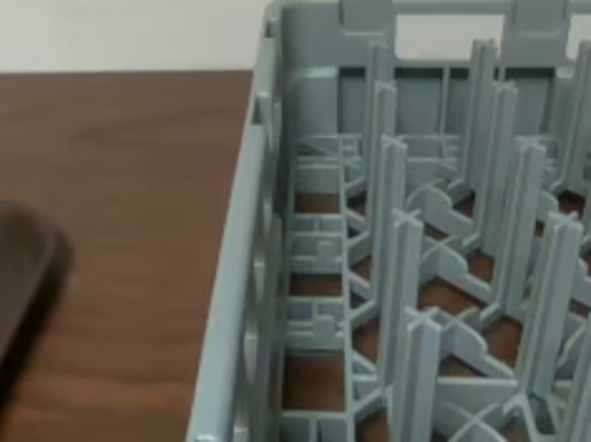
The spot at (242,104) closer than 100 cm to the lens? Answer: yep
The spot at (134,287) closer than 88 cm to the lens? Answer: yep
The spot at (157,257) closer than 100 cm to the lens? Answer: yep
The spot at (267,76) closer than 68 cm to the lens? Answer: yep
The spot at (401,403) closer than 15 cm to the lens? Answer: nope
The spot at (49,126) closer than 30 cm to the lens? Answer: nope
